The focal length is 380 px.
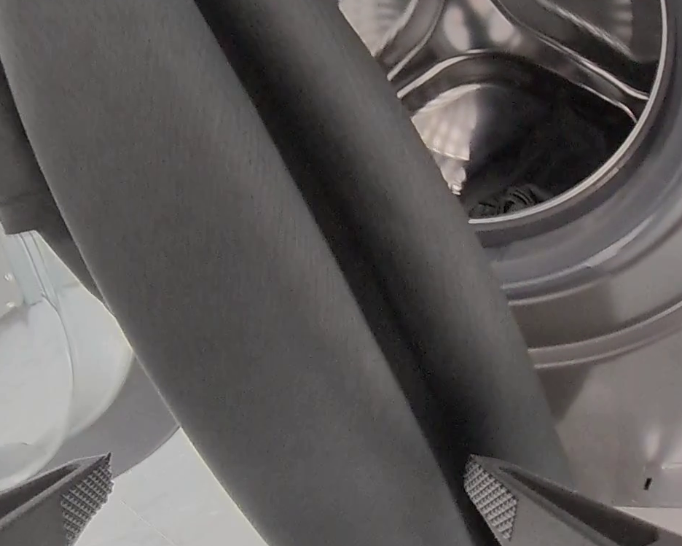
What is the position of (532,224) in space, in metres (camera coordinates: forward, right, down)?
(0.278, 0.147, -0.036)

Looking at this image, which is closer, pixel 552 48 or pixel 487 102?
pixel 552 48

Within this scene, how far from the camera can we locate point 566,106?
0.406m

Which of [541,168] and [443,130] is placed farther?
[443,130]

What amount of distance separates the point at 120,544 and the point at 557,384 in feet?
2.149

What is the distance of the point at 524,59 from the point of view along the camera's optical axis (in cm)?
39.0

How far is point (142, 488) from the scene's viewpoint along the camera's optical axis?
566 millimetres

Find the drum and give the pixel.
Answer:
[513,176]

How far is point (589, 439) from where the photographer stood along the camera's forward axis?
275 millimetres

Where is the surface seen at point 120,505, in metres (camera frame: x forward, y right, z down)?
(0.540, -0.380, 0.424)

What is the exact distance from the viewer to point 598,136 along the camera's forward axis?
394 mm

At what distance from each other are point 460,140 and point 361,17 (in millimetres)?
211

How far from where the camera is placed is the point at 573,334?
0.831 ft

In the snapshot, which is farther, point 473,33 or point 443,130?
point 443,130

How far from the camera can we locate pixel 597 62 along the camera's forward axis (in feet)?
1.180

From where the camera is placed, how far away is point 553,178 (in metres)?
0.401

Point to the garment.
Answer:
(237, 267)

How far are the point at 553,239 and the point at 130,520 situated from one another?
2.339ft

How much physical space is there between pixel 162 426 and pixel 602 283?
15.15 inches
